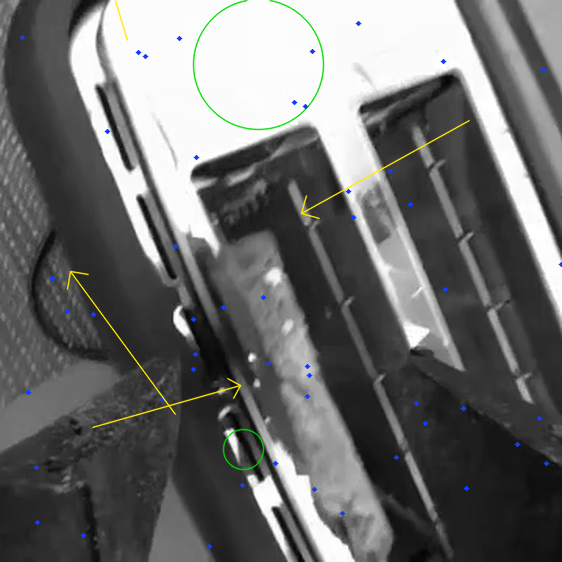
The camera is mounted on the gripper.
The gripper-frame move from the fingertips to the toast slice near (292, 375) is 2 millimetres right, 5 millimetres down and 5 millimetres forward.
